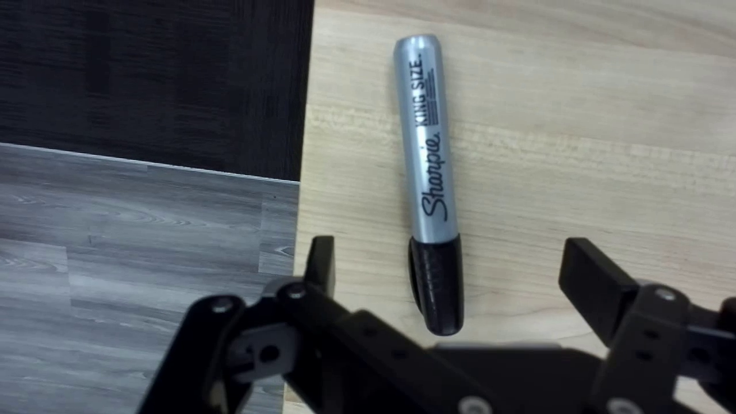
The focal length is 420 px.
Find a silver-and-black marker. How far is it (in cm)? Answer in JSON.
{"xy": [435, 256], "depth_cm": 19.4}
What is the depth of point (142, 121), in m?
1.024
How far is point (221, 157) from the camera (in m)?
1.046
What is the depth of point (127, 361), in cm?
122.9
